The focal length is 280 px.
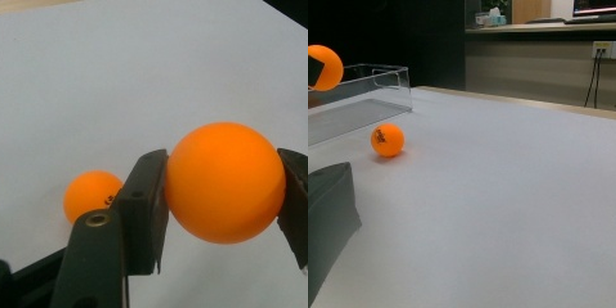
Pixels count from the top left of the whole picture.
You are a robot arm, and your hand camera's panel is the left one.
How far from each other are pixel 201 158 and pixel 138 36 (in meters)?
0.313

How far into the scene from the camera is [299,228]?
7.0 centimetres

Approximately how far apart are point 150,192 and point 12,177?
0.173 m

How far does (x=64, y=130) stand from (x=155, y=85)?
10.5 cm

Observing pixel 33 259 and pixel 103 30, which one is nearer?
pixel 33 259

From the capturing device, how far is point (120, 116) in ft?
0.870

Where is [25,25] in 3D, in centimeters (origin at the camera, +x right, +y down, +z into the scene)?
(-13.7, -13.9, 32.4)

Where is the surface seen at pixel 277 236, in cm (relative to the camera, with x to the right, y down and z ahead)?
(9.9, 6.6, 21.2)

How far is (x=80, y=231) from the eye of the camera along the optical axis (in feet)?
0.218

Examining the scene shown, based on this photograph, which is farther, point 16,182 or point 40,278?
point 16,182

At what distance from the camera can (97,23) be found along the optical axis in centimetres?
34.8

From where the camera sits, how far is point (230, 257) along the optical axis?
19.8 cm

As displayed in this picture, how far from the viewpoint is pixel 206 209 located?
0.228 feet

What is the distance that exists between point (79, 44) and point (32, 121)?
4.69 inches

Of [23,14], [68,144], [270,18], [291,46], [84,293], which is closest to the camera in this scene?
[84,293]

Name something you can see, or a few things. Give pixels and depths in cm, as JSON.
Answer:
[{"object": "held orange ball", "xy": [224, 181], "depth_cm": 6.7}]

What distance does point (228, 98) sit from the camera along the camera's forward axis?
0.999 ft

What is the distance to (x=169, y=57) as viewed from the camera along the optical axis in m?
0.333
